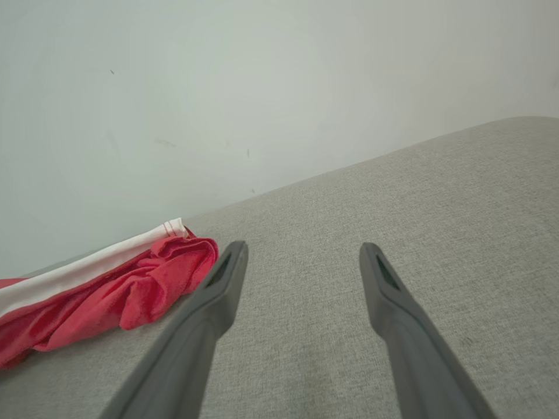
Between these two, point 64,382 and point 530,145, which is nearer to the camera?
point 64,382

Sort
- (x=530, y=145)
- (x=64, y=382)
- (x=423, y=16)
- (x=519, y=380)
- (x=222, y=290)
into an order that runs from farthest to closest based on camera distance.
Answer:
(x=423, y=16)
(x=530, y=145)
(x=64, y=382)
(x=519, y=380)
(x=222, y=290)

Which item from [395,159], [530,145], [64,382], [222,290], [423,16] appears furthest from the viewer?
[423,16]

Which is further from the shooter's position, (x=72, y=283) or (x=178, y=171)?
(x=178, y=171)

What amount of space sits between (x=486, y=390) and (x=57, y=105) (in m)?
0.800

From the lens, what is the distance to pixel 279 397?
0.528 feet

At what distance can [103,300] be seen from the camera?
24.0 cm

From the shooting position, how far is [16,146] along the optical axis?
0.662 metres

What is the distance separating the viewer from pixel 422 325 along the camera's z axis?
68 mm

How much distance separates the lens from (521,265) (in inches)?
6.65

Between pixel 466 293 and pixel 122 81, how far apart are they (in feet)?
2.210

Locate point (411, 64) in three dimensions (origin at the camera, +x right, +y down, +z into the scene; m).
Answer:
(0.264, -0.292, 0.547)

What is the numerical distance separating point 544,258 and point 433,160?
18.2 cm

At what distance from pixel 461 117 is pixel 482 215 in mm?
492

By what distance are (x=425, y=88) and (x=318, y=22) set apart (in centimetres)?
25.4

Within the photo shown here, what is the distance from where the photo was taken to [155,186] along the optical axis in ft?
2.293

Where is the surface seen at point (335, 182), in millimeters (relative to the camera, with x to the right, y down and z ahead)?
(72, -35, 364)

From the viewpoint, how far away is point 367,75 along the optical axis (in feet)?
1.843

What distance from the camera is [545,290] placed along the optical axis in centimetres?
15.1

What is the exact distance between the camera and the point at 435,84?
562 mm

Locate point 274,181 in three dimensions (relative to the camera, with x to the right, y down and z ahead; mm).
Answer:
(-11, -66, 686)

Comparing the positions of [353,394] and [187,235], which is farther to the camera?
[187,235]

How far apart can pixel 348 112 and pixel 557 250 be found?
0.493 metres
